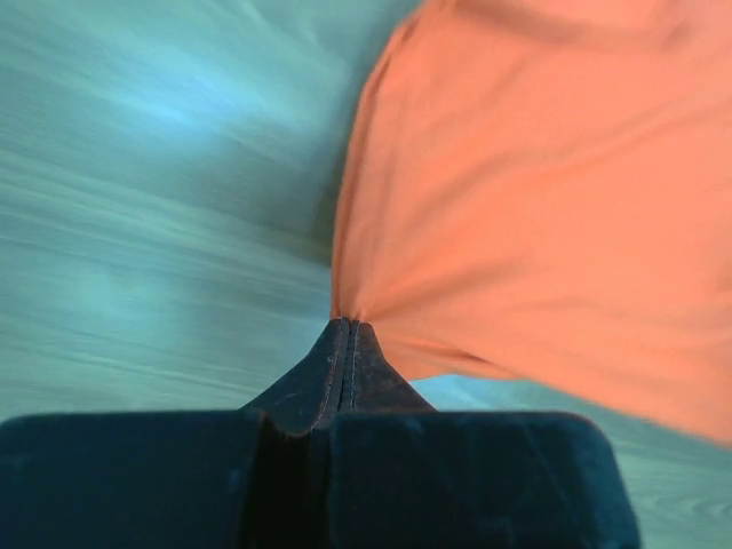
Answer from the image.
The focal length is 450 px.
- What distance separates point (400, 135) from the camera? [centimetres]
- ~21.3 centimetres
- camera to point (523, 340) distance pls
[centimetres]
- ~26.1 centimetres
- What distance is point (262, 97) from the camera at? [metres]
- ~0.199 metres
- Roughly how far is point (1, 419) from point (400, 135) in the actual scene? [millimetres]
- ~226 millimetres
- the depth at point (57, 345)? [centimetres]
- ~20.1 centimetres
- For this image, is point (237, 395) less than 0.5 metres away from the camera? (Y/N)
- Y
